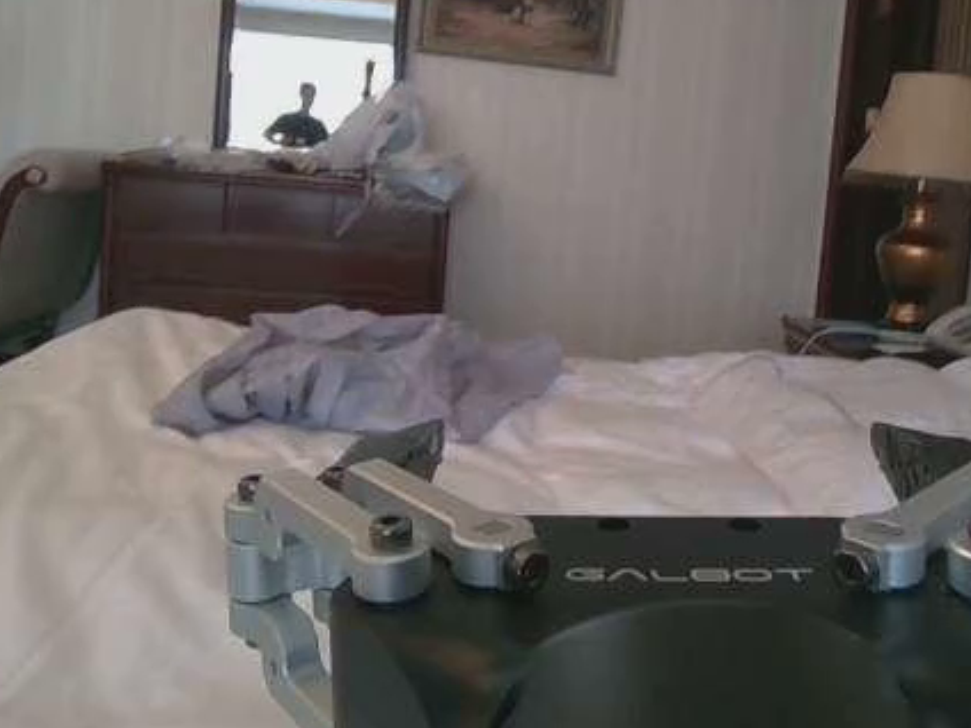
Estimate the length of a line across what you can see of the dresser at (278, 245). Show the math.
Physical span ≈ 112.4 cm
Edge pixels: (104, 234), (444, 257)
Apparent span = √((444 − 104)² + (257 − 234)²) = 341 px
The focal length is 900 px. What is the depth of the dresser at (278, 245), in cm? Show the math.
Depth = focal length × physical span / apparent span = 900 × 112.4 / 341 = 296.7 cm
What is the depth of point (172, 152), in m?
3.158
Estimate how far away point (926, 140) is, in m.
2.392
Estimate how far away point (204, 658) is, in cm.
57.0
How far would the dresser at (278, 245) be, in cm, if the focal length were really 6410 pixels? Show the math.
Depth = focal length × physical span / apparent span = 6410 × 112.4 / 341 = 2112.9 cm
